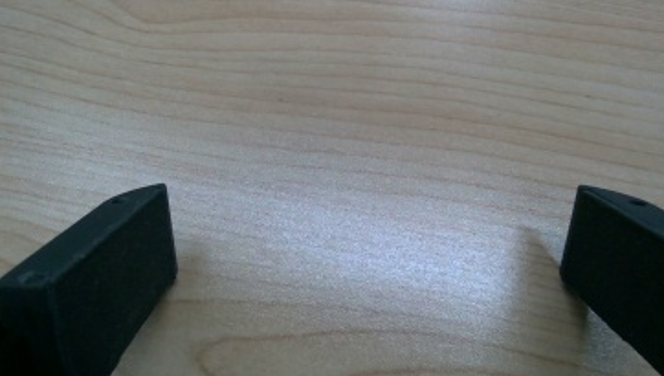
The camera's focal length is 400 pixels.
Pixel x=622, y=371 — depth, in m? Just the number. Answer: 0.088
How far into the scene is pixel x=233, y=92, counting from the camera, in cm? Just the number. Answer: 14.9
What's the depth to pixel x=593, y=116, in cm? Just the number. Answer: 14.0
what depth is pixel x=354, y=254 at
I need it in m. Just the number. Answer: 0.122
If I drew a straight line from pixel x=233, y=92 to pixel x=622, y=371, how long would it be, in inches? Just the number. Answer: 5.5
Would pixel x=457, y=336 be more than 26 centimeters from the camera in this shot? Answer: No
